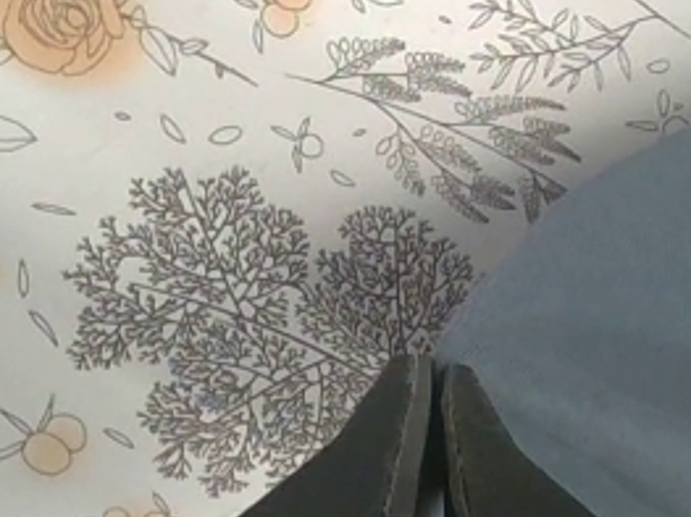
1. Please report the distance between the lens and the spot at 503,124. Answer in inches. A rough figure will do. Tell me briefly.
Roughly 10 inches.
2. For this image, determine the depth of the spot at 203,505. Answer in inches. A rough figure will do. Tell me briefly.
Somewhere near 10 inches.
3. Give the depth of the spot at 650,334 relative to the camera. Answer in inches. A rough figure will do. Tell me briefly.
9 inches.
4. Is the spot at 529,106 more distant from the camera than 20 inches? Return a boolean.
false
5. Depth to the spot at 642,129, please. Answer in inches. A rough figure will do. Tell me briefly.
Around 10 inches.
